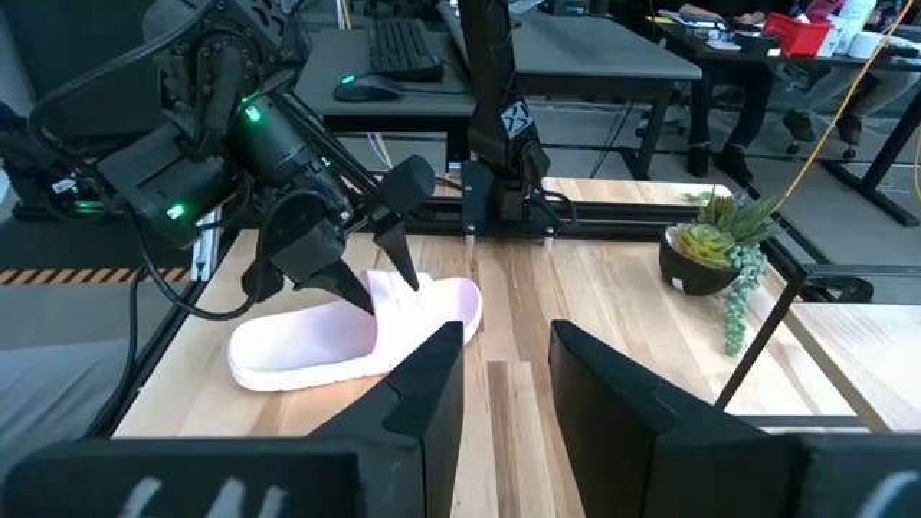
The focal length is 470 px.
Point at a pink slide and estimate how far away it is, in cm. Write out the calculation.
Location: (324, 344)
Opposite edges: (234, 375), (475, 284)
Size in pixels = √((475 - 234)² + (375 - 284)²) = 258 px
True size ≈ 24.9 cm
Distance from the camera = focal length · true size / size in pixels = 470 · 24.9 / 258 = 45.4 cm
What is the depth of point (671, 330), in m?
0.527
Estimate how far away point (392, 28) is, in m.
1.217
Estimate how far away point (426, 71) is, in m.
0.955
